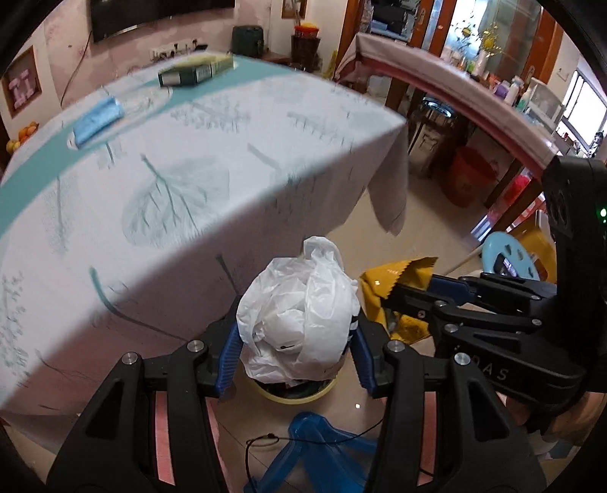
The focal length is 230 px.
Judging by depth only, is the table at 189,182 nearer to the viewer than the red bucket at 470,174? yes
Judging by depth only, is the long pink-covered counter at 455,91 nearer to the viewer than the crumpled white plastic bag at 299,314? no
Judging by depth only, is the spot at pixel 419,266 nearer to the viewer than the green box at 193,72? yes
